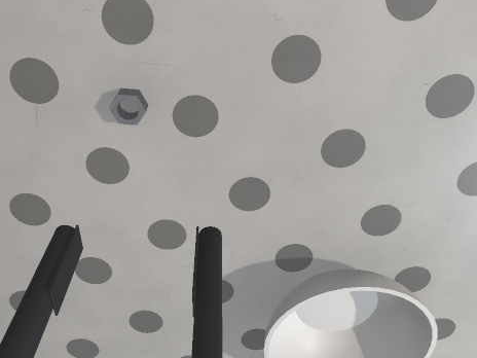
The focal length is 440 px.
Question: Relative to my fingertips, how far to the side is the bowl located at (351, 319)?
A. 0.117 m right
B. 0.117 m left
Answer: A. 0.117 m right

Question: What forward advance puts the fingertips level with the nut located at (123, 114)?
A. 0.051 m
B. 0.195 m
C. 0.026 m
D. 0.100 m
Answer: D. 0.100 m

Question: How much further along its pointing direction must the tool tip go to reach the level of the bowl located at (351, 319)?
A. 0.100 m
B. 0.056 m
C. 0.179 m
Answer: A. 0.100 m

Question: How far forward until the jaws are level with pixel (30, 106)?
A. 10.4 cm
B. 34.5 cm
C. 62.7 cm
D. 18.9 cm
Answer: A. 10.4 cm

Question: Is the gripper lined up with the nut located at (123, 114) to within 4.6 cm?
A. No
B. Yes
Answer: B. Yes

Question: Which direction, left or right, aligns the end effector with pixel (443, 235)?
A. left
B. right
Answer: B. right

